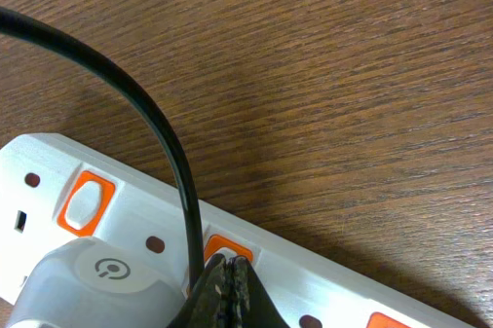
In this picture, how far from the camera is the orange switch at (92, 194)?
~4.4 inches
how long is the thing, the orange switch at (92, 194)
~0.8 inches
